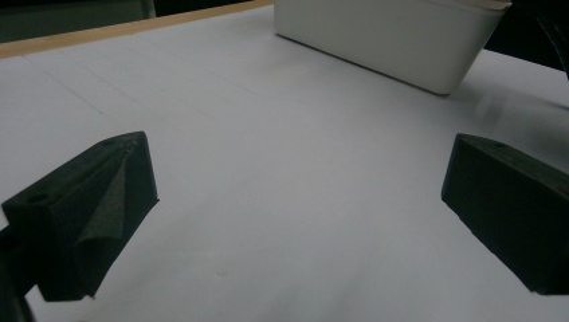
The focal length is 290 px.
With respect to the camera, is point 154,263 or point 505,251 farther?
point 154,263

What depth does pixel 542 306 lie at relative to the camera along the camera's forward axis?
16.0 cm

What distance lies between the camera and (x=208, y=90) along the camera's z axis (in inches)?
11.62

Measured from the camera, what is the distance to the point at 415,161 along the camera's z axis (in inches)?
9.67

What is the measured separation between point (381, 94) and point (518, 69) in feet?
0.991

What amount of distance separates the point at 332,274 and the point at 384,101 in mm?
221

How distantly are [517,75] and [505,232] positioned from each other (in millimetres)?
491

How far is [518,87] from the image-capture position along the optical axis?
0.399 m

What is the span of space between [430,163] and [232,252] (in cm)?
18.1

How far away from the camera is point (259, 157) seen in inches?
8.93

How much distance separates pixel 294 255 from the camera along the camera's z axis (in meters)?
0.167

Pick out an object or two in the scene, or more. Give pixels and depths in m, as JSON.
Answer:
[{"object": "white box", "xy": [395, 36], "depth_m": 0.331}]

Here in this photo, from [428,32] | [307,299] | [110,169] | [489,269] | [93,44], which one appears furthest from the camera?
[93,44]

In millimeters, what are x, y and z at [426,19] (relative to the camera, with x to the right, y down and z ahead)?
(148, -149, 303)

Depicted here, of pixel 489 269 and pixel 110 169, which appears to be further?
pixel 489 269

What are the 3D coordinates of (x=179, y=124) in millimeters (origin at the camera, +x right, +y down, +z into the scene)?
(-90, -32, 248)

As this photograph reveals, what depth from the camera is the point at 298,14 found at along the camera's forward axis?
1.270 feet

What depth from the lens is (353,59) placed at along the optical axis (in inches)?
14.86
